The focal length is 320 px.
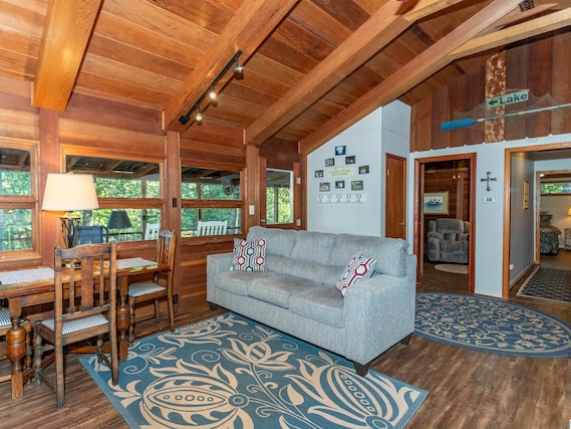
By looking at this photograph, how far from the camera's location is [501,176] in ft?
15.2

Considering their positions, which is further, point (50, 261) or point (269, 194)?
point (269, 194)

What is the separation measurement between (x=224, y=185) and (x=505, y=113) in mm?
4087

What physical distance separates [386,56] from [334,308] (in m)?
3.05

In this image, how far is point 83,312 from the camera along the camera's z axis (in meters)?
2.14

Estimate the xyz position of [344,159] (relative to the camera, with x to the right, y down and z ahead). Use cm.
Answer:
(94, -88, 513)

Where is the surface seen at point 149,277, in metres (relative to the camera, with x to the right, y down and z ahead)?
(-1.65, 0.76, 3.80)

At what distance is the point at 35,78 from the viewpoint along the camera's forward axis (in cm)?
280

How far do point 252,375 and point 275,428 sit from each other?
1.96 ft

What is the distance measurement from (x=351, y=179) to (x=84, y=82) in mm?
3680

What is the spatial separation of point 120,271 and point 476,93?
5263 mm

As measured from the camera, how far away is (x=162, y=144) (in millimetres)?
3824

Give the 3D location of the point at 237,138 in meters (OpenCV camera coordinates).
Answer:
(-0.71, -1.11, 4.65)

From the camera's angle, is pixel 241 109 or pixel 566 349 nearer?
pixel 566 349

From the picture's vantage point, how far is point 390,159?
501cm

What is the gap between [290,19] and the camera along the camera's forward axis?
9.89ft

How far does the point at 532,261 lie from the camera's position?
688cm

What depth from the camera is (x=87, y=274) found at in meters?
2.16

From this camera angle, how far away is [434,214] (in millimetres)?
8764

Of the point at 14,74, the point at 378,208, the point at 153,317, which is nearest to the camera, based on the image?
the point at 14,74

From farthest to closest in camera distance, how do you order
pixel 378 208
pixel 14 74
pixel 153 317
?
pixel 378 208 → pixel 153 317 → pixel 14 74

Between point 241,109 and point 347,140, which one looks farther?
point 347,140

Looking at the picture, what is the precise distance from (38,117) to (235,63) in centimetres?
192
